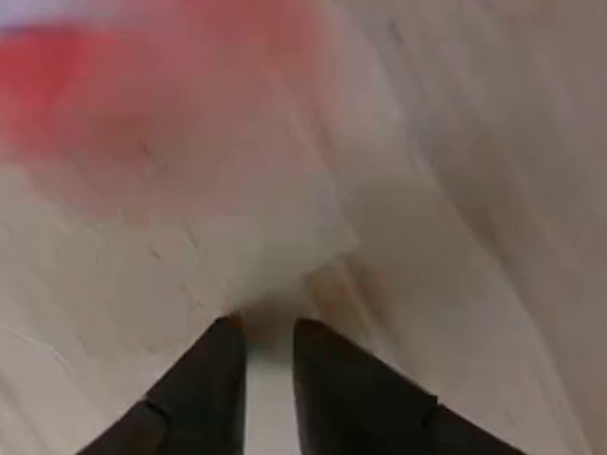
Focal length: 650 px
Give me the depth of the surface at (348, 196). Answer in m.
Close to 0.110 m.
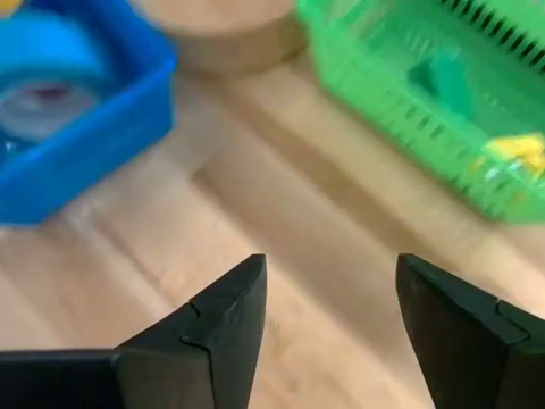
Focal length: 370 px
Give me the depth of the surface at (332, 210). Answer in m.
Close to 0.187 m.
